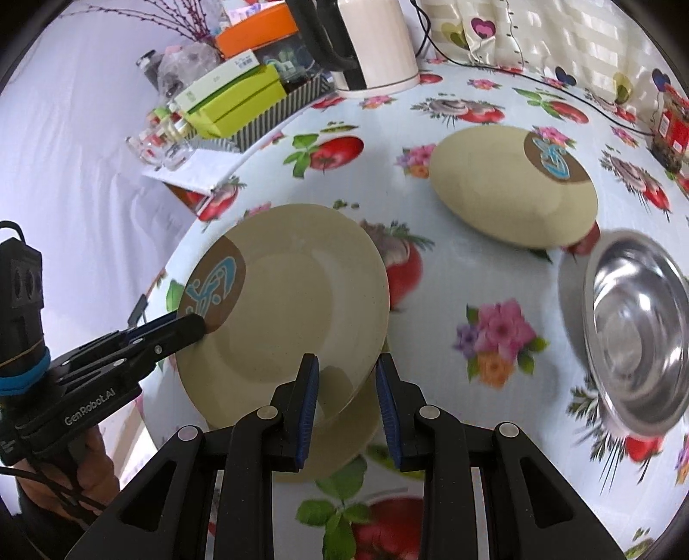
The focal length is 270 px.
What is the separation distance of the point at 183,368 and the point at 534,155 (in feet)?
1.09

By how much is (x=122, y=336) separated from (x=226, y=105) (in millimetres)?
382

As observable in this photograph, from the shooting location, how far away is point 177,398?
7.67 inches

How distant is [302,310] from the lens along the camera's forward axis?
15.5cm

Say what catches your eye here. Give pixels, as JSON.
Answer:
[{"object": "steel bowl", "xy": [637, 328]}]

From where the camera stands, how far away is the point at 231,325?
0.540 ft

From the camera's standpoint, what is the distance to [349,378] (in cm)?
12.4

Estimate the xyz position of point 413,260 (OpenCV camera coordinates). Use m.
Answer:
(0.048, -0.023, 0.179)

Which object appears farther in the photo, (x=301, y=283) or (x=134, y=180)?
(x=134, y=180)

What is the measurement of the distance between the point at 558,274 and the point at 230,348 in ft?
0.74

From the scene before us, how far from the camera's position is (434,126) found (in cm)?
24.2

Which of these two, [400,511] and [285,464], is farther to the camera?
[400,511]

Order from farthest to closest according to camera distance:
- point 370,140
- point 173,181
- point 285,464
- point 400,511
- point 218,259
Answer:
point 173,181
point 370,140
point 218,259
point 400,511
point 285,464

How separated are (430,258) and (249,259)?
12.5 centimetres

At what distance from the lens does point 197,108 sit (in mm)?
308

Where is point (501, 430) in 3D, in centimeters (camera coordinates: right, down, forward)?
(4.8, 4.2, 6.3)

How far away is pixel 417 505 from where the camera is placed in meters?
0.11

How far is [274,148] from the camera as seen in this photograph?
32.2 cm
